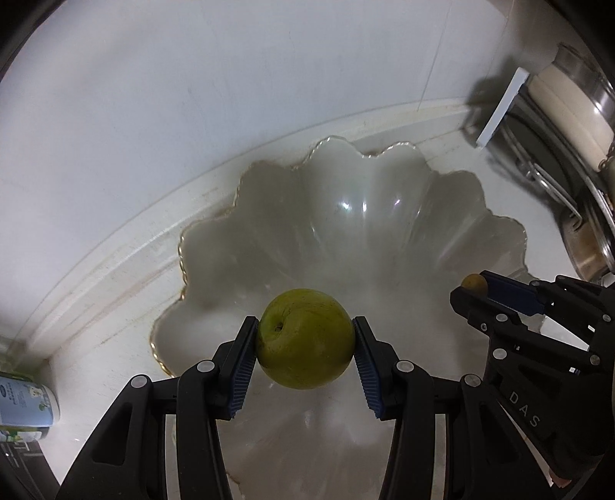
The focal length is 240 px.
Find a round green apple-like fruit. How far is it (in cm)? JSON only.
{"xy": [306, 334], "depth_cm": 8.7}
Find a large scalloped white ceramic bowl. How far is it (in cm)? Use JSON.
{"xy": [383, 233], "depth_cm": 19.7}
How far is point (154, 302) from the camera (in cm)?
18.9
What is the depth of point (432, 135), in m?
0.270
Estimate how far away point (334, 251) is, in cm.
19.6
